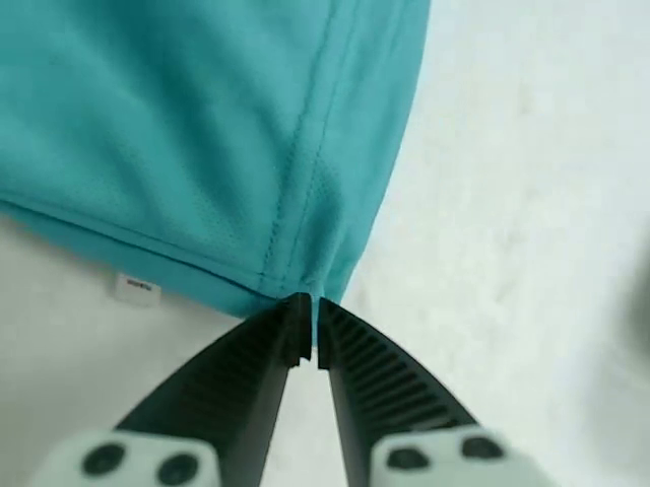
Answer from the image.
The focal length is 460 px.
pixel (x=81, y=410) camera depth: 0.142 m
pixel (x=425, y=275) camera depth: 0.152 m
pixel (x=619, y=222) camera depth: 0.158 m
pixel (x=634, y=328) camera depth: 0.157 m
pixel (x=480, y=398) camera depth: 0.152 m
